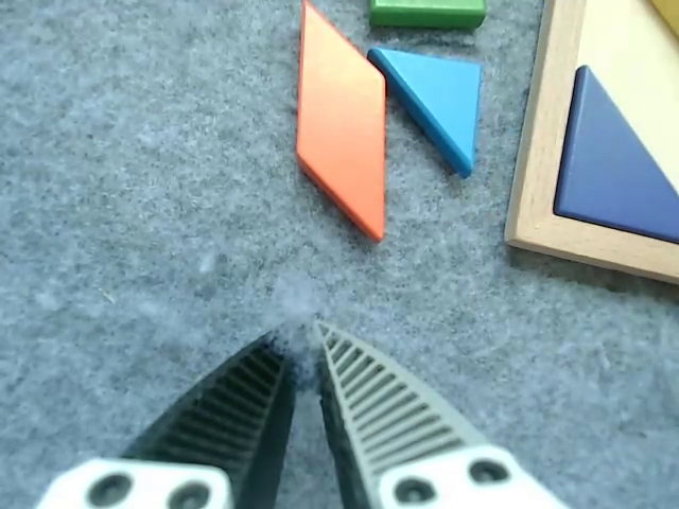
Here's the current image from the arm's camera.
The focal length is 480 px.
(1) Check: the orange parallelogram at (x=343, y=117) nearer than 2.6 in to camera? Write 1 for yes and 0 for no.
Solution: 0
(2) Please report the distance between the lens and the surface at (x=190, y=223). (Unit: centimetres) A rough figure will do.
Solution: The camera is 14 cm from the surface at (x=190, y=223).
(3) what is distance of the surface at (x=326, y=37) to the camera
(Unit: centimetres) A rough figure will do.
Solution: About 14 cm from the camera.
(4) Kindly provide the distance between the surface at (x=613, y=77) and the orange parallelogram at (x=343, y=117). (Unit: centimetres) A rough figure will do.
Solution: They're about 9 cm apart.
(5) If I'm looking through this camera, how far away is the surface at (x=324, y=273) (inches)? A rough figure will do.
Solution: Around 5 in.
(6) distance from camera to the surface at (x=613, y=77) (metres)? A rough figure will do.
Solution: 0.15 m.
